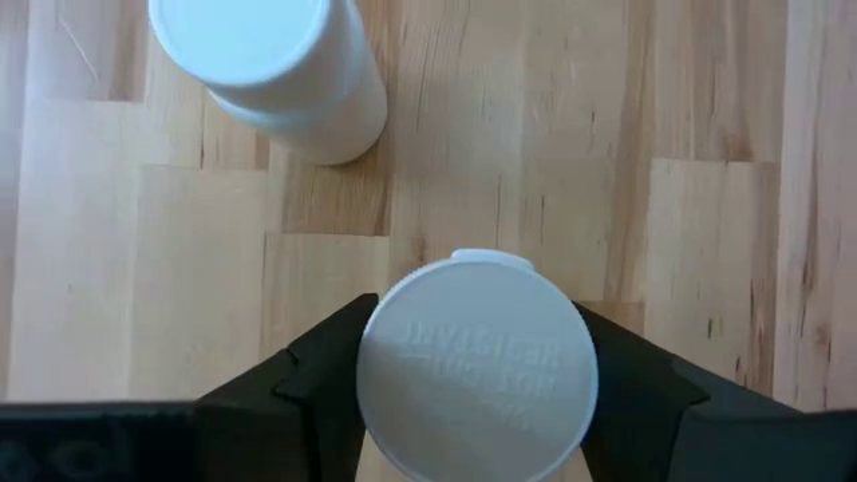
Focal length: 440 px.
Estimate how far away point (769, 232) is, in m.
0.145
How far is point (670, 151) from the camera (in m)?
0.147
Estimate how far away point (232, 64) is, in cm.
8.0
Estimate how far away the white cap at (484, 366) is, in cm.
8.1
